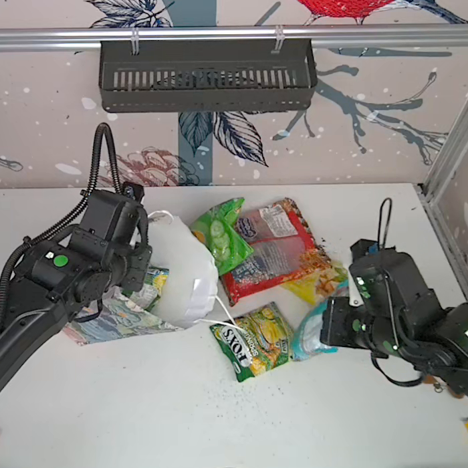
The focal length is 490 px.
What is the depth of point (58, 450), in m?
0.905
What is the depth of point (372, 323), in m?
0.596
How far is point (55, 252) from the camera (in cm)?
53.3
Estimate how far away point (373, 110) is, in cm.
111.3
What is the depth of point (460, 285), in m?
1.067
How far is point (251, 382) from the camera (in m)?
0.898
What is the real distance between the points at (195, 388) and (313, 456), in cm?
23.3
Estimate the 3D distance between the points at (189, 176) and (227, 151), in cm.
12.0
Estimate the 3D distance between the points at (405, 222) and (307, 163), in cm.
27.2
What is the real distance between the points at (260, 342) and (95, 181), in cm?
51.1
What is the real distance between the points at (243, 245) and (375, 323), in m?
0.371
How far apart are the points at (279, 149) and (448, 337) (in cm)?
78.2
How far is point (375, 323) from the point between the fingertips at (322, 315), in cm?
16.1
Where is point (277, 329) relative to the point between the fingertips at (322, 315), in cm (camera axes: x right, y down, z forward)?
-2.9, 6.2, 19.7
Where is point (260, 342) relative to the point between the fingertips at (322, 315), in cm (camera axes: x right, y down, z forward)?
-6.4, 8.4, 18.3
